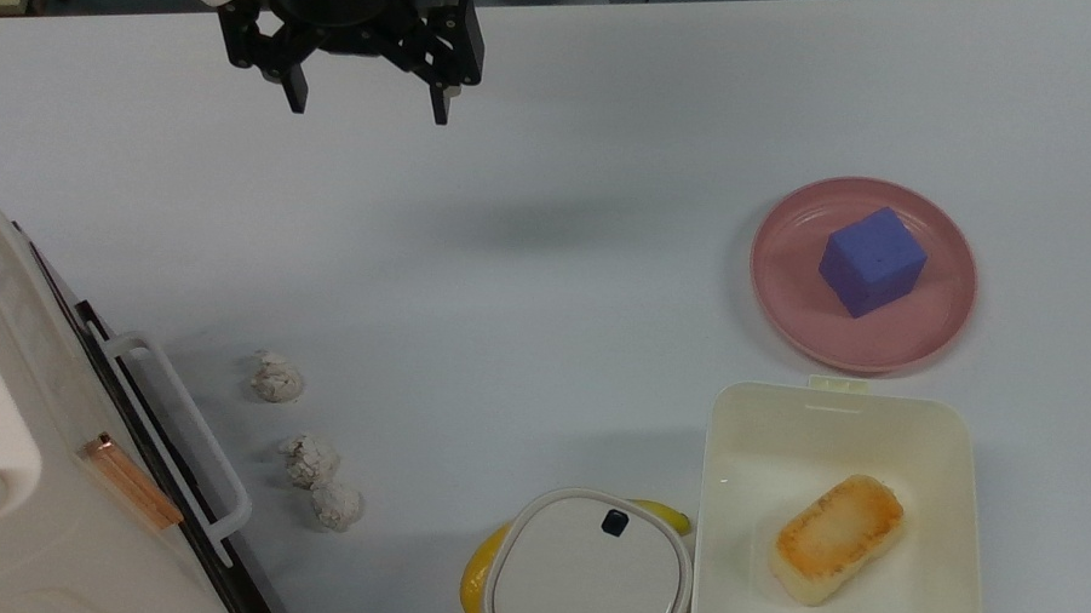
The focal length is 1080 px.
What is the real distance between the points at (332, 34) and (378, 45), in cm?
3.0
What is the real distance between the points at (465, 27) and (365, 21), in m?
0.07
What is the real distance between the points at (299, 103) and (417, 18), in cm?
12.0
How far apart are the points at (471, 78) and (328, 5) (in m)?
0.11
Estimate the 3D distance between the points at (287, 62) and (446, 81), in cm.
9.7
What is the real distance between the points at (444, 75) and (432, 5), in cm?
5.4
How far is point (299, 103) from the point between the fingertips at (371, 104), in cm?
4.5
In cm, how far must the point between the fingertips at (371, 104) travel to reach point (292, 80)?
5.3
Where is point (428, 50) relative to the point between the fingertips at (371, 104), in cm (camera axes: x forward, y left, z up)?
-4.3, -4.5, 2.2
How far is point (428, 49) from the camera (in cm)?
67.2
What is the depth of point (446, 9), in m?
0.62
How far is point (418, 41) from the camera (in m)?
0.66
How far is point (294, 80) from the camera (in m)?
0.69
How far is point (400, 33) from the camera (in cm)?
63.2
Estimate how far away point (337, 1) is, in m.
0.58
